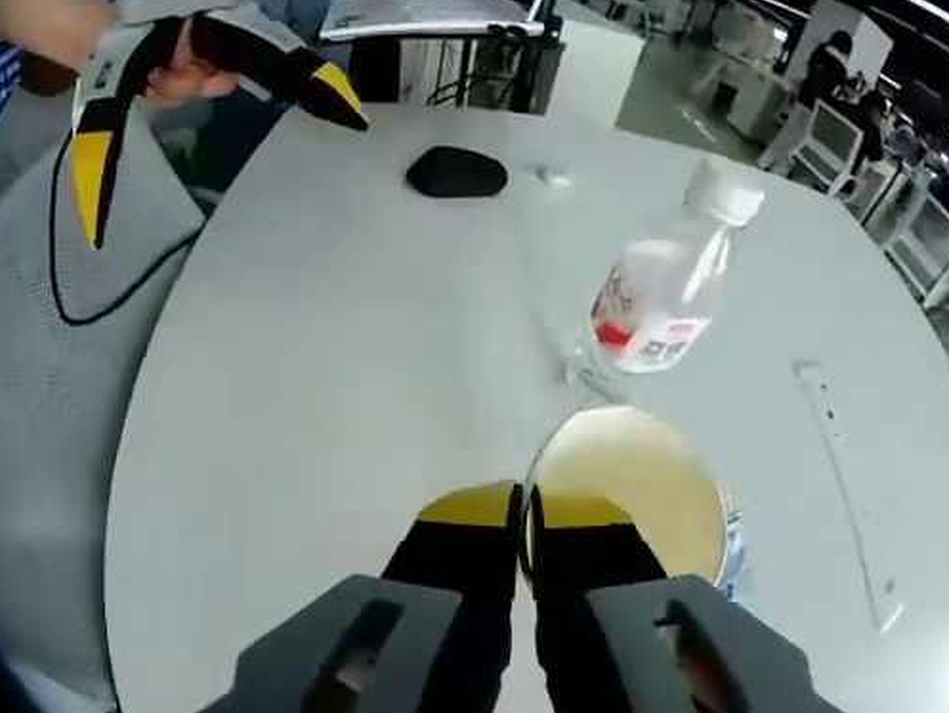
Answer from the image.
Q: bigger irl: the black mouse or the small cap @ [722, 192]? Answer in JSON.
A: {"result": "black mouse"}
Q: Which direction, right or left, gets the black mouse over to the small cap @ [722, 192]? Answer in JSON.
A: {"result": "right"}
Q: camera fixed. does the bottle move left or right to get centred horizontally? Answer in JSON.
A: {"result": "left"}
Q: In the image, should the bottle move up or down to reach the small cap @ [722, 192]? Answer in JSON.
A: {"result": "up"}
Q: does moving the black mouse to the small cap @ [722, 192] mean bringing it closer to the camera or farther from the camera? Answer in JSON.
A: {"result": "closer"}
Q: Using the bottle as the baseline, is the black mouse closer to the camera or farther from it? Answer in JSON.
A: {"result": "farther"}
